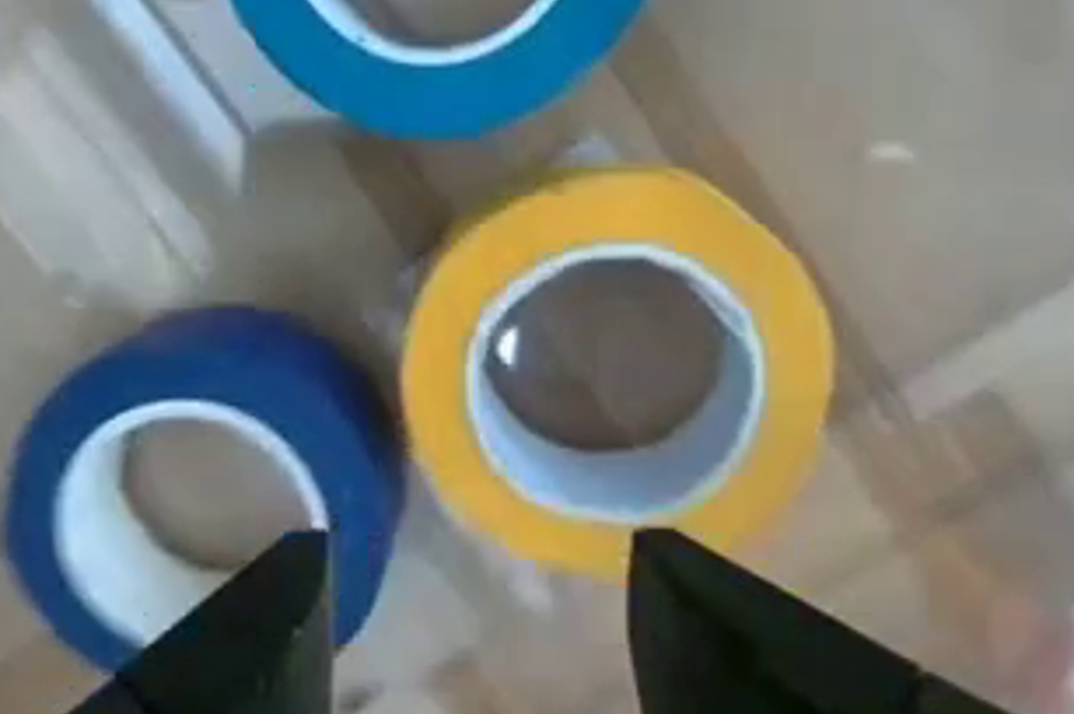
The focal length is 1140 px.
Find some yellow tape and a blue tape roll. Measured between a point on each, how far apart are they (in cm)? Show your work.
Yellow tape: at (550, 498), depth ~ 17.2 cm
Blue tape roll: at (418, 92), depth ~ 15.7 cm
Offset across the image ~ 6.1 cm
Depth offset = 17.2 - 15.7 = 1.5 cm
Straight-line distance = sqrt(offset across the image**2 + depth offset**2) = sqrt(6.1**2 + 1.5**2) = 6.3 cm
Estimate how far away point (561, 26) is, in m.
0.152
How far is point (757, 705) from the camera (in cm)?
7.6
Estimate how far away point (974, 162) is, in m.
0.179
